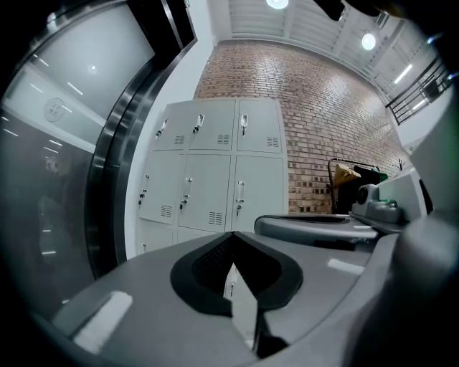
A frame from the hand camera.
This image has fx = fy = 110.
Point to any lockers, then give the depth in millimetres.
(207, 172), 584 millimetres
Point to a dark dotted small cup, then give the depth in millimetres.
This image doesn't seem to have a dark dotted small cup in it.
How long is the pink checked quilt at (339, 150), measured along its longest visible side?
I can't answer that: there isn't a pink checked quilt in the photo.
